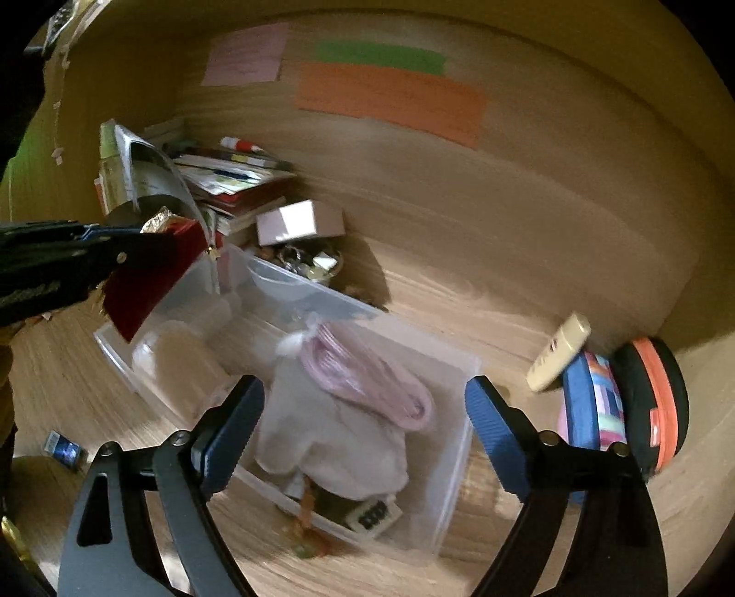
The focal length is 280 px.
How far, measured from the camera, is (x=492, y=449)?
0.08 meters

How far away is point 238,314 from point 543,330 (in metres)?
0.35

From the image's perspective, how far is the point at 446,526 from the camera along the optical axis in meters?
0.10

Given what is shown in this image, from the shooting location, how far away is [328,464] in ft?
0.42

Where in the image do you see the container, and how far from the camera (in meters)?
[459,441], 0.151 meters

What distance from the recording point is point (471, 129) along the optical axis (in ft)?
0.71

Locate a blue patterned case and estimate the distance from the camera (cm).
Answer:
(590, 404), 19.3 cm

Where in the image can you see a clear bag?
(367, 381)

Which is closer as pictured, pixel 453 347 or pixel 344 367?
pixel 344 367

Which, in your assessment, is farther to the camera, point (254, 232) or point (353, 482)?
point (254, 232)

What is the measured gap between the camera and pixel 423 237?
0.30 m

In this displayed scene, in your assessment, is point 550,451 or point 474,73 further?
point 474,73

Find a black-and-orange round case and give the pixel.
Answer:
[652,404]

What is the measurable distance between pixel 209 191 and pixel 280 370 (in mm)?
176

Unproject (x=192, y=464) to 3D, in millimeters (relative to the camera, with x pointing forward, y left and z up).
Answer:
(60, 48, -45)

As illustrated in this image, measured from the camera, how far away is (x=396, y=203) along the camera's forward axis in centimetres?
28.9

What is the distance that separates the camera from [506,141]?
21.0 centimetres

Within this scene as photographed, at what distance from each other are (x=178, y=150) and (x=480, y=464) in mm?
509

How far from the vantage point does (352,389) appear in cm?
15.3

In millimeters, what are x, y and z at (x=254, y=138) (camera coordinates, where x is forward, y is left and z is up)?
(301, 140, 215)

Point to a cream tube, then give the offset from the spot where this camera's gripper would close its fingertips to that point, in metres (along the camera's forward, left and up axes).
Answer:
(558,352), offset (0.114, -0.203, -0.012)

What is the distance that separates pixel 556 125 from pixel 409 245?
0.687ft

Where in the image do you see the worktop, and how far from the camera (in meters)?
(459, 298), 0.316 meters
